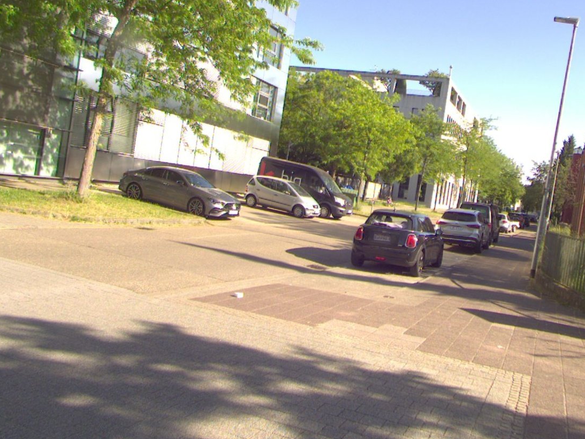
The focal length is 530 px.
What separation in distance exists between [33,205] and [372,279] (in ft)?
27.9

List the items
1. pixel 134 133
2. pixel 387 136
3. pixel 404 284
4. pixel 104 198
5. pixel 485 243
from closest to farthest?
pixel 404 284
pixel 104 198
pixel 485 243
pixel 134 133
pixel 387 136

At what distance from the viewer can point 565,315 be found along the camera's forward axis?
8.87 m

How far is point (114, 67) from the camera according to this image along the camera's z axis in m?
15.1

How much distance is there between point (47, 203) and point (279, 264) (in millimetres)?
6859

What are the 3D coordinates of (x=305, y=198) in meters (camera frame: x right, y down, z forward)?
(0.67, -0.97, 25.28)

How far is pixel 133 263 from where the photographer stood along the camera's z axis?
9243 millimetres

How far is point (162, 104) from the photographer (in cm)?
1853

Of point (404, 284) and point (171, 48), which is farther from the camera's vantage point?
point (171, 48)

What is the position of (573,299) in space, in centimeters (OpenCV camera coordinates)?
(549, 152, 981)

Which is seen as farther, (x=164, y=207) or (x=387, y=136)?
(x=387, y=136)

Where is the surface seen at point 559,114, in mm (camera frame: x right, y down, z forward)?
(7346, -2774, 13715)

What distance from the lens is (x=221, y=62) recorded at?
18.8m

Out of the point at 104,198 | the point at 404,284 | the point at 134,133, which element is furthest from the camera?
the point at 134,133

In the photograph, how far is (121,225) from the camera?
46.5ft

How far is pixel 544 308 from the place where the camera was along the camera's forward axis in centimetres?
939

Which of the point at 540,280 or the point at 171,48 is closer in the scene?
the point at 540,280

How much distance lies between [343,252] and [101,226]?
633 cm

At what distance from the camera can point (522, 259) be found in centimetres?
1922

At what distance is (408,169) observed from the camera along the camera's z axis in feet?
173

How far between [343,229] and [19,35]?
513 inches

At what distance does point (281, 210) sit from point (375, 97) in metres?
12.1

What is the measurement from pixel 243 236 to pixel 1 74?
923 centimetres
